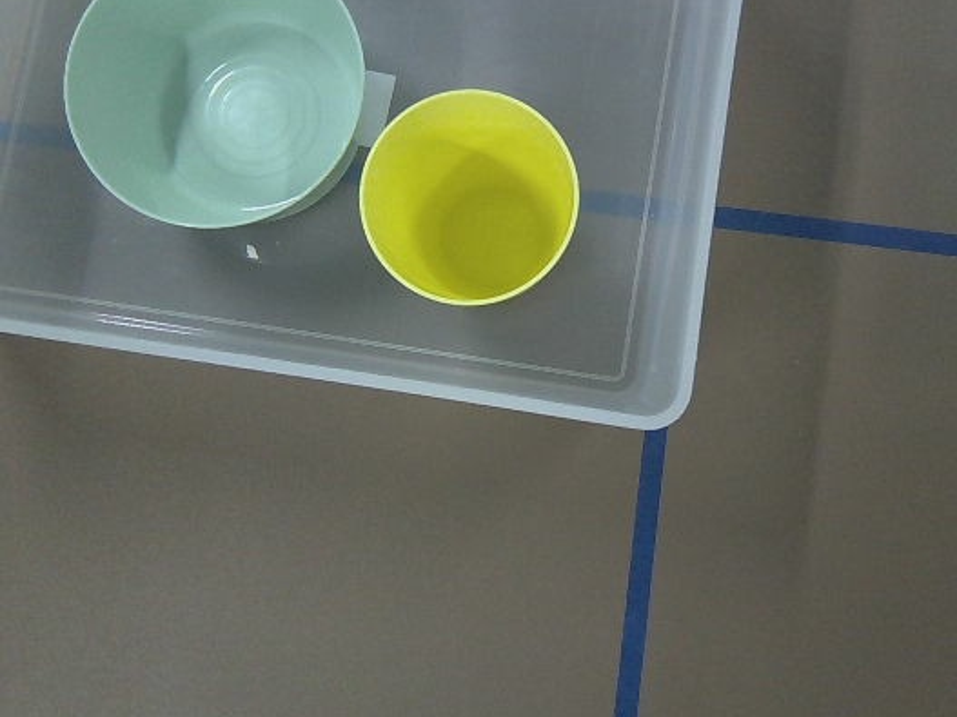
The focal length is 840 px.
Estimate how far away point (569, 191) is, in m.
0.304
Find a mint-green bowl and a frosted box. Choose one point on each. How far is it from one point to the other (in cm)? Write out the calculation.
Mint-green bowl: at (215, 78), depth ~ 37.8 cm
Frosted box: at (716, 153), depth ~ 28.0 cm
Offset in the image plane ~ 21.5 cm
Depth offset = 37.8 - 28.0 = 9.8 cm
Total distance = sqrt(offset in the image plane**2 + depth offset**2) = sqrt(21.5**2 + 9.8**2) = 23.6 cm
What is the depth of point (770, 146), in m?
0.378
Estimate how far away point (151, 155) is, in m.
0.370
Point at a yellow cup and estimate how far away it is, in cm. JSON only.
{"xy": [467, 195], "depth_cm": 36.7}
